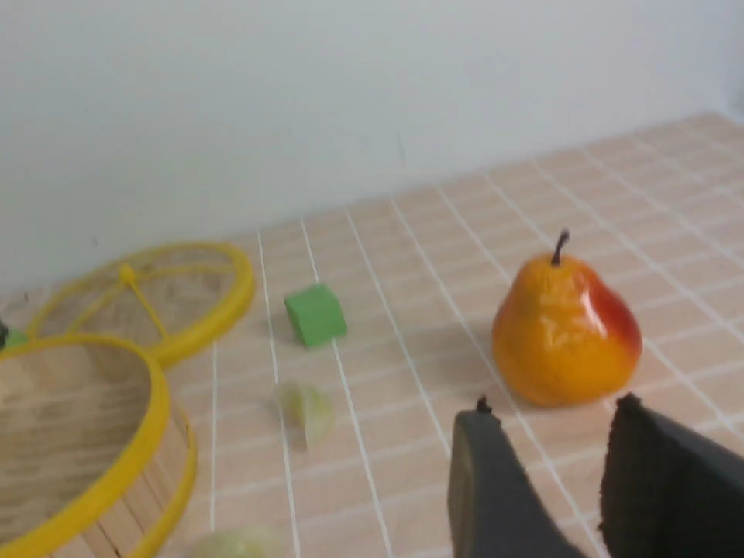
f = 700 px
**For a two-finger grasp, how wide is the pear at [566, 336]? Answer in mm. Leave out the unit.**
80

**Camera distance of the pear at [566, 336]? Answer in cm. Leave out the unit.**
39.3

